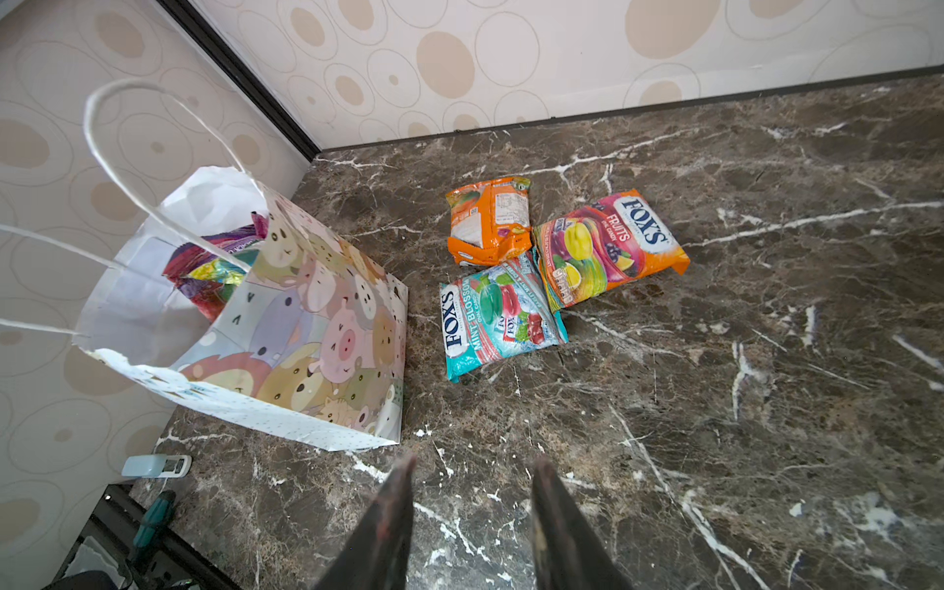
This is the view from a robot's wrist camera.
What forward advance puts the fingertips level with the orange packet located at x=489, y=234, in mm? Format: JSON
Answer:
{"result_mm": 360}
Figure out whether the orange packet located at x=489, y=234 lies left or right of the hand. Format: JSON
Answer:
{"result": "right"}
